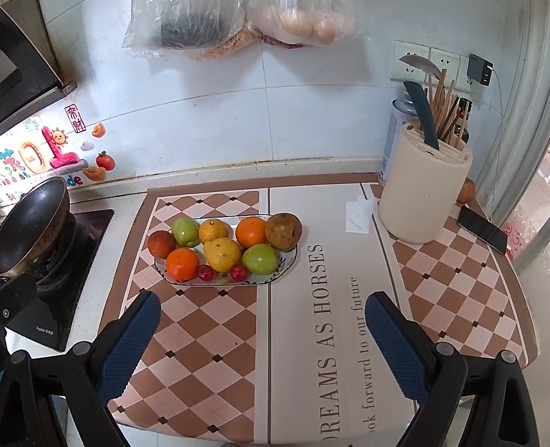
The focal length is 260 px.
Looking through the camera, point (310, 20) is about 288 millimeters away.
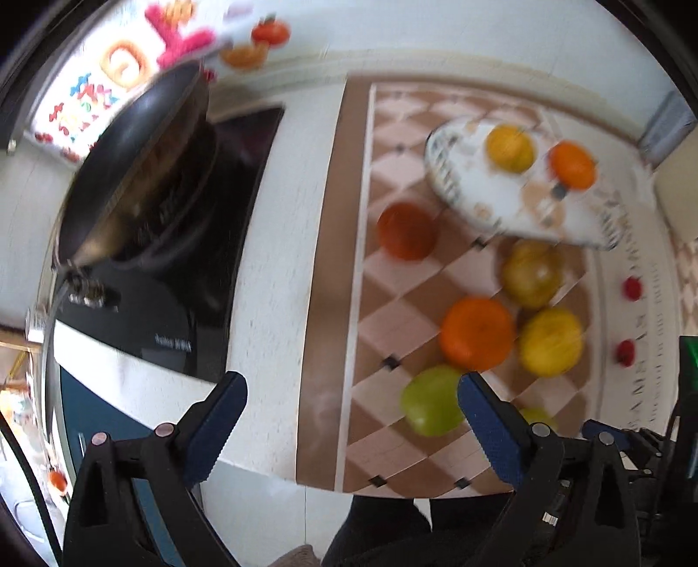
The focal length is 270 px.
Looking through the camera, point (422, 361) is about 231 millimeters away.
